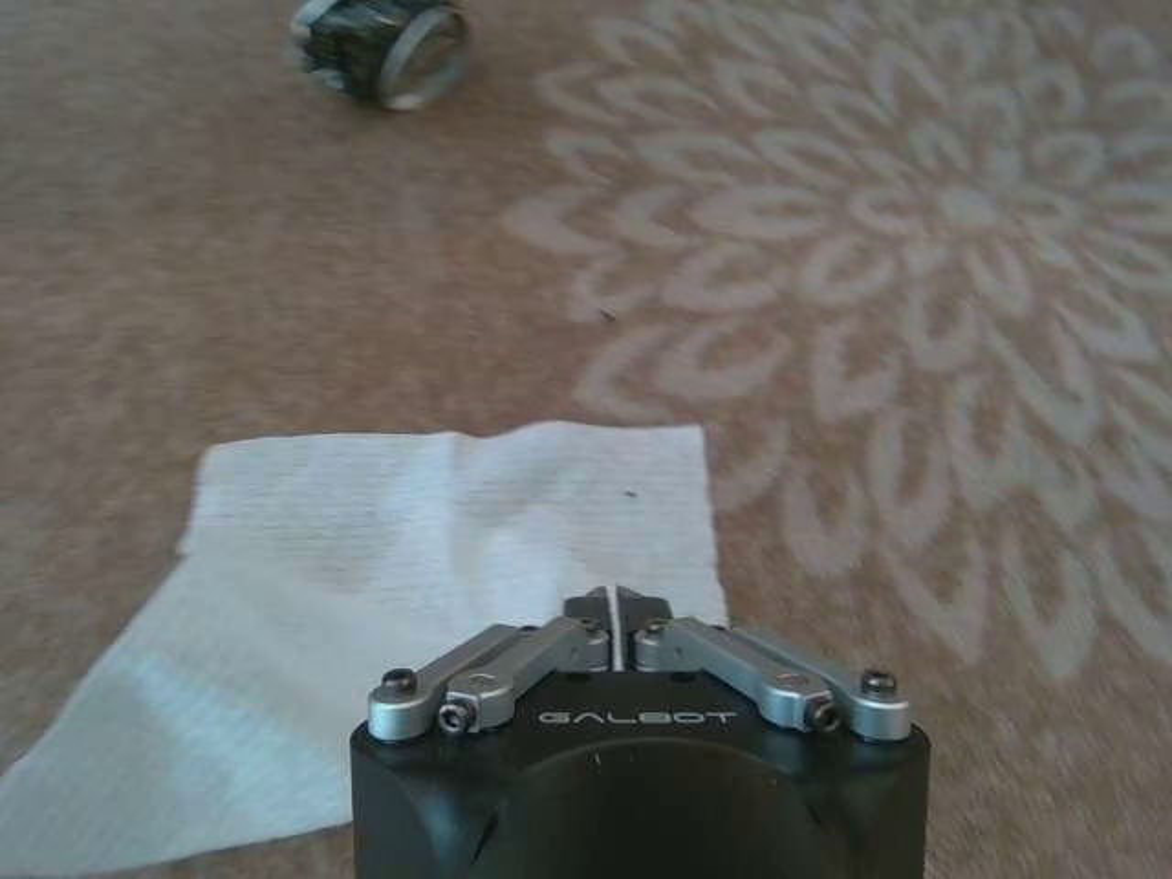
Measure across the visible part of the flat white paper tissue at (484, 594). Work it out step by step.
Actual size ≈ 20.7 cm
Edge pixels: (87, 674), (714, 549)
Size in pixels = √((714 − 87)² + (674 − 549)²) = 639 px
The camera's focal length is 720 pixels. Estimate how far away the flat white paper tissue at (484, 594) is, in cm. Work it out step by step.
Depth = focal length × actual size ÷ size in pixels = 720 × 20.7 ÷ 639 = 23.3 cm
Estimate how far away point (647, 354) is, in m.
0.304
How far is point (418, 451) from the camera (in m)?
0.267
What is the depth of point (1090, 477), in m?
0.294
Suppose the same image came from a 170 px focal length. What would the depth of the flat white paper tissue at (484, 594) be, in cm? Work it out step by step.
Depth = focal length × actual size ÷ size in pixels = 170 × 20.7 ÷ 639 = 5.5 cm
